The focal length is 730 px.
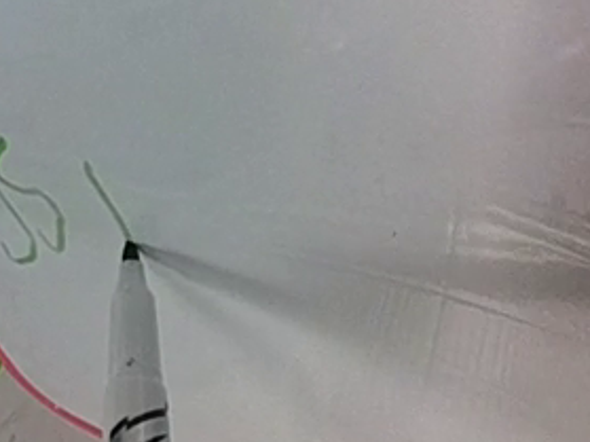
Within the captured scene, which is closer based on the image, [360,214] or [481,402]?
[360,214]

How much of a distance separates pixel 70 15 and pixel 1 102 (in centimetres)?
3.4

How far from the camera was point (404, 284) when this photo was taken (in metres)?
0.108

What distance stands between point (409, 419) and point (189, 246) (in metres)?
0.054

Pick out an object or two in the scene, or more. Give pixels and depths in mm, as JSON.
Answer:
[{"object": "white marker", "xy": [134, 407], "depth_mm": 106}]

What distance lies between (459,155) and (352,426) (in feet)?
0.271

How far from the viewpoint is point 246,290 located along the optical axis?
13.0cm

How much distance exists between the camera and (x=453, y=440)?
0.136m

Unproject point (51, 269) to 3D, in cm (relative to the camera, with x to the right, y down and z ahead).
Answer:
(-5.7, 1.2, 16.7)

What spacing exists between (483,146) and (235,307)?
0.067 metres

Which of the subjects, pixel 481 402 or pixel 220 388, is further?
pixel 220 388

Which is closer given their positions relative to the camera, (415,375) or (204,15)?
(204,15)

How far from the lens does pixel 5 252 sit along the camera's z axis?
17.3 cm

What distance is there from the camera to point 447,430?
0.439 ft

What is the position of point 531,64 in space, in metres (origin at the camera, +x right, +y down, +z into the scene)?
(0.025, -0.015, 0.072)

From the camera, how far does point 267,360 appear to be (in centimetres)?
14.6

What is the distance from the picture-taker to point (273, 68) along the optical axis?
0.289 feet

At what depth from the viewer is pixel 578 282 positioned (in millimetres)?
91
